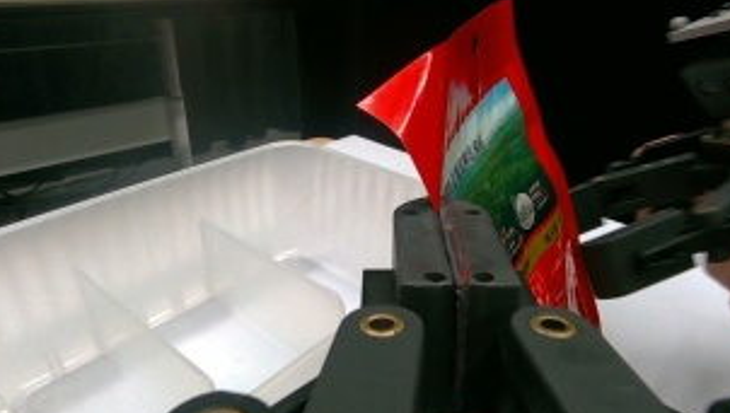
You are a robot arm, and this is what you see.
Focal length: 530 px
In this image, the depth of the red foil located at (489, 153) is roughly 6 inches.
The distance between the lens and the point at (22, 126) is 62 inches.
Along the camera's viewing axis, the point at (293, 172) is 15 inches out.
